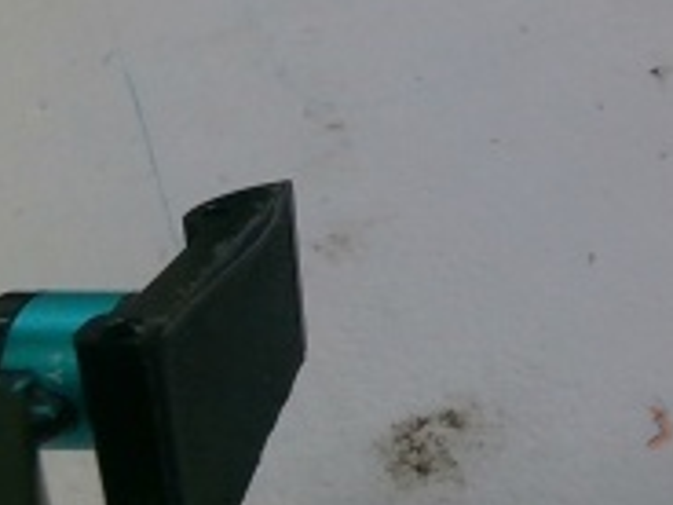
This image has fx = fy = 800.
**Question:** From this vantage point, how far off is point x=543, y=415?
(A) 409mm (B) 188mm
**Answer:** (B) 188mm

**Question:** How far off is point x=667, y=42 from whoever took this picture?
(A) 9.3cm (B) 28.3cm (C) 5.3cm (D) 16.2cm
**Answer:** (B) 28.3cm

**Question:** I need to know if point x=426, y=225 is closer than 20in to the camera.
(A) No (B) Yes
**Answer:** (B) Yes

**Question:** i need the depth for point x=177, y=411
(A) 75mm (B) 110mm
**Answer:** (A) 75mm

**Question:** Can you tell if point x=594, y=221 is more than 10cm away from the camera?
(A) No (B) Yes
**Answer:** (B) Yes

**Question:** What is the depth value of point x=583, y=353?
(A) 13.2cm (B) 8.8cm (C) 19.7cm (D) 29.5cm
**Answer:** (C) 19.7cm

